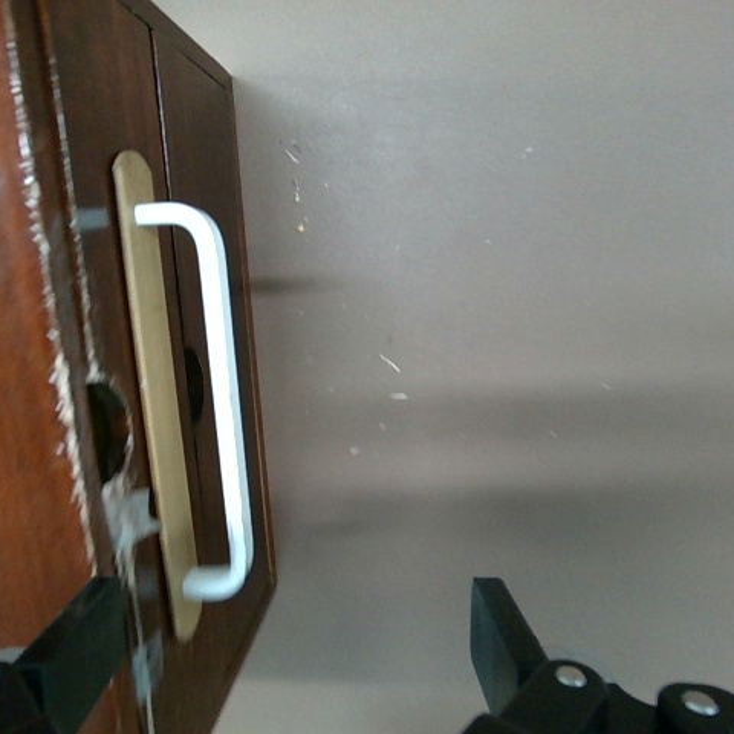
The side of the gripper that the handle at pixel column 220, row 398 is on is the left.
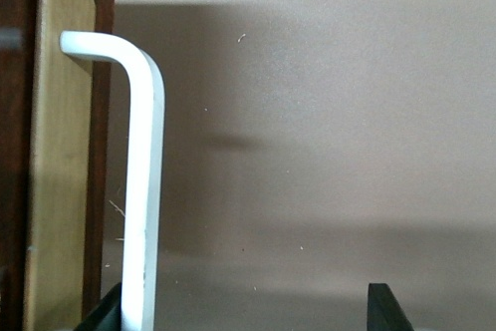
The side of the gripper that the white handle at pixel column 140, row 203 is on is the left.
